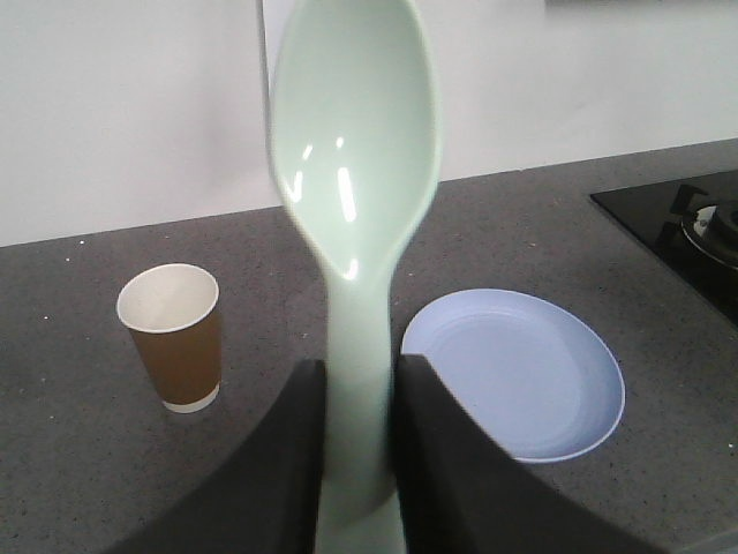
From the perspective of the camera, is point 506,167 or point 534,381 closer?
point 534,381

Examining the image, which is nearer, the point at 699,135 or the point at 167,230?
the point at 167,230

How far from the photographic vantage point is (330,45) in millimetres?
130

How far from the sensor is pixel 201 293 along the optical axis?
21.12 inches

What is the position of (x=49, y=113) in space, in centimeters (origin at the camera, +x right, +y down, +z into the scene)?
(-37.3, -16.5, 68.3)

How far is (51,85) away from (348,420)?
698 millimetres

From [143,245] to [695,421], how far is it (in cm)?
67.8

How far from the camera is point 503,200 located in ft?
2.87

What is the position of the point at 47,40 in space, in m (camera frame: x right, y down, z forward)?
(-0.350, -0.235, 0.637)

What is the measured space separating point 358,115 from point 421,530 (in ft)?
0.28

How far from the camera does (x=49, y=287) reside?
0.70 meters

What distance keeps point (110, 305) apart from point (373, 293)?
639 mm

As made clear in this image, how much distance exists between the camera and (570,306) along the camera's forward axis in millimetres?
692

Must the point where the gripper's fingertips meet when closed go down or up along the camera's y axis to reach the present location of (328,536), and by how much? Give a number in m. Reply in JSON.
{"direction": "down", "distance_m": 0.025}

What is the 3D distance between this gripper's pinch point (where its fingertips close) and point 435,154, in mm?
55

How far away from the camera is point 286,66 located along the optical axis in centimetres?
13.0

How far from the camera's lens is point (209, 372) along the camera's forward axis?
0.54m

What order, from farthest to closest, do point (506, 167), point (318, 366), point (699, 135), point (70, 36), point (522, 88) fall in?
point (699, 135) > point (506, 167) > point (522, 88) > point (70, 36) > point (318, 366)

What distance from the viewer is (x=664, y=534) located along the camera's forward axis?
0.48 m

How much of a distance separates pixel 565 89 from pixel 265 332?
0.59 m

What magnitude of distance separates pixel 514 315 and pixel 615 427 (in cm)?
16.8

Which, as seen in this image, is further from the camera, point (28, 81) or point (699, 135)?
point (699, 135)

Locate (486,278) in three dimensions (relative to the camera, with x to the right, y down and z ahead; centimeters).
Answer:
(15.8, 3.4, 72.9)

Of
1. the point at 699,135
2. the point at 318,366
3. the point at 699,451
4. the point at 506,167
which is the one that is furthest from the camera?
the point at 699,135

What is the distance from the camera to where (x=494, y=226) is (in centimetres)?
81.9

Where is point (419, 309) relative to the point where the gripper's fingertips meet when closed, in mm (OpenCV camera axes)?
(68, 39, 561)

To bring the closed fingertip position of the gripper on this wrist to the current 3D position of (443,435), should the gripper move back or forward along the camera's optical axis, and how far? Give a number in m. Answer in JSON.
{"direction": "back", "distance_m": 0.035}
